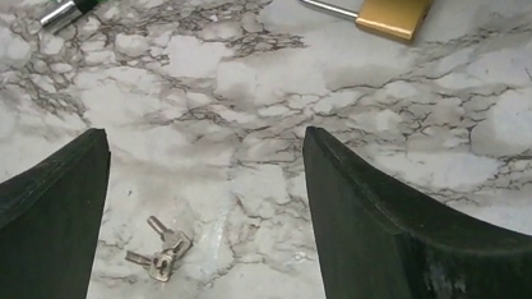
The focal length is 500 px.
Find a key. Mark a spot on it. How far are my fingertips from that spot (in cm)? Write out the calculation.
Where the fingertips would meet: at (204, 142), depth: about 14.9 cm
Key: at (177, 242), depth: about 37.3 cm
Forward = object depth - fingertip depth = 37.3 - 14.9 = 22.4 cm
Right of the fingertips: about -2.9 cm
Down from the fingertips: about 10.4 cm
Distance = sqrt(forward^2 + right^2 + down^2) = sqrt(22.4^2 + (-2.9)^2 + 10.4^2) = 24.9 cm
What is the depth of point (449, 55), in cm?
36.6
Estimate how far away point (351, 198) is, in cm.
9.6
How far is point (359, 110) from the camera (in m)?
0.371
